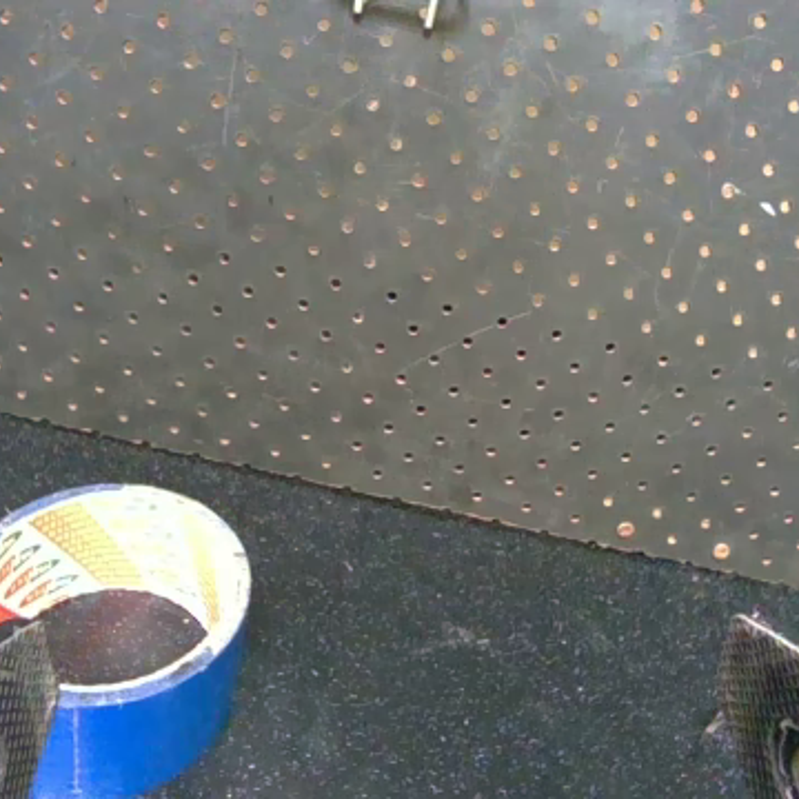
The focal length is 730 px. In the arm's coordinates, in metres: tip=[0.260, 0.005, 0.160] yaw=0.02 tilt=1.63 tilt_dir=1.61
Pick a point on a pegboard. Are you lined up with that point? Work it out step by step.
Pegboard: pixel (618, 274)
Going straight down, the gripper lands: below the picture
Offset right in the picture ≈ 0.092 m
Offset up in the picture ≈ 0.247 m
Picture right, in the arm's axes = (cos(yaw), sin(yaw)) = (cos(0.02), sin(0.02)) = (1.000, 0.020)
Picture up, in the arm's axes = (-sin(yaw), cos(yaw)) = (-0.020, 1.000)
Move = offset right · picture right + offset up · picture up = 0.092 · (1.000, 0.020) + 0.247 · (-0.020, 1.000) = (0.087, 0.249) m
Target = tip + move = (0.260, 0.005) + (0.087, 0.249) = (0.347, 0.254) m
Distance to move = √(0.087² + 0.249²) = 0.264 m
Lined up (within 0.02 m)? 0.264 ≥ 0.02, so no
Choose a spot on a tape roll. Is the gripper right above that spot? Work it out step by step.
Tape roll: pixel (118, 540)
Going straight down, the gripper lands: below the picture
Offset right in the picture ≈ -0.087 m
Offset up in the picture ≈ 0.135 m
Picture right, in the arm's axes = (cos(yaw), sin(yaw)) = (cos(0.02), sin(0.02)) = (1.000, 0.020)
Picture up, in the arm's axes = (-sin(yaw), cos(yaw)) = (-0.020, 1.000)
Move = offset right · picture right + offset up · picture up = -0.087 · (1.000, 0.020) + 0.135 · (-0.020, 1.000) = (-0.090, 0.133) m
Target = tip + move = (0.260, 0.005) + (-0.090, 0.133) = (0.170, 0.138) m
Distance to move = √((-0.090)² + 0.133²) = 0.161 m
Lined up (within 0.02 m)? 0.161 ≥ 0.02, so no
